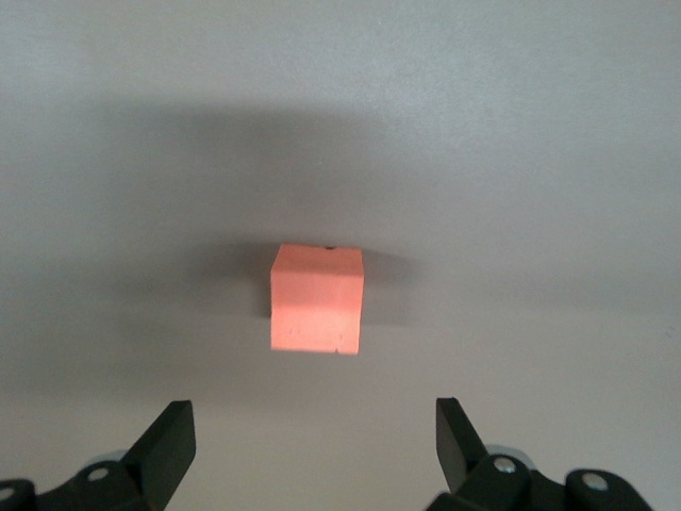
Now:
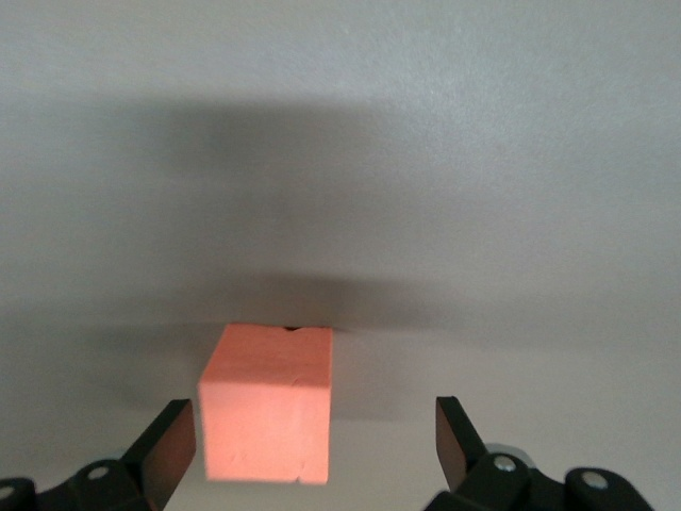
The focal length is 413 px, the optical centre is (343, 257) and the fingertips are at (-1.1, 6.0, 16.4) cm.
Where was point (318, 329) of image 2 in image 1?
[350, 249]
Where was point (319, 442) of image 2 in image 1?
[354, 319]
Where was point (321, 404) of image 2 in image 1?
[356, 289]
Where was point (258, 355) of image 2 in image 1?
[308, 260]
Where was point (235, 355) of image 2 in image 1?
[292, 259]
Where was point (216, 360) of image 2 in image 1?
[279, 261]
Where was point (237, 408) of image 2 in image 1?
[296, 291]
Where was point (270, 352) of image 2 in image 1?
[317, 259]
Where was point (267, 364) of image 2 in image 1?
[316, 264]
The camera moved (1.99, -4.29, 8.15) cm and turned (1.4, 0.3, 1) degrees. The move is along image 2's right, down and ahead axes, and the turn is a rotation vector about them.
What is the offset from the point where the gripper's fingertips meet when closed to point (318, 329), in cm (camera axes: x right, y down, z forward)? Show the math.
In image 1: (350, 249)
Lens distortion: small
With the camera's turn undone = (350, 249) rotated by (-1.4, -0.3, -1) degrees = (348, 259)
Disparity in y = 259 - 329 = -70 px
Pixels from centre = 259 - 257 = 2 px
Depth = (focal length * move down - pixels from centre * move ahead) / disparity = (413 * (-4.29) - 2 * 8.15) / (-70) = (-1771.77 - 16.3) / (-70) = -1788.07 / (-70) = 25.5 cm
Right of the camera = (x - centre x) * depth / focal length = (318 - 343) * 25.5 / 413 = -1.5 cm
Down from the camera = (y - centre y) * depth / focal length = (329 - 257) * 25.5 / 413 = 4.4 cm
Offset = (right, down, depth) - fingertips = (-1.5, 4.4, 25.5) - (-1.1, 6.0, 16.4) = (-0.4, -1.6, 9.1) cm
Between the fingers? no
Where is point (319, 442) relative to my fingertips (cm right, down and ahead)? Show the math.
In image 1: (354, 319)
Lens distortion: small
With the camera's turn undone = (354, 319) rotated by (-1.4, -0.3, -1) degrees = (353, 329)
Disparity in y = 329 - 442 = -113 px
Pixels from centre = 329 - 257 = 72 px
Depth = (focal length * move down - pixels from centre * move ahead) / disparity = (413 * (-4.29) - 72 * 8.15) / (-113) = (-1771.77 - 586.8) / (-113) = -2358.57 / (-113) = 20.9 cm
Right of the camera = (x - centre x) * depth / focal length = (319 - 343) * 20.9 / 413 = -1.2 cm
Down from the camera = (y - centre y) * depth / focal length = (442 - 257) * 20.9 / 413 = 9.4 cm
Offset = (right, down, depth) - fingertips = (-1.2, 9.4, 20.9) - (-1.1, 6.0, 16.4) = (-0.1, 3.4, 4.5) cm
Between the fingers? no
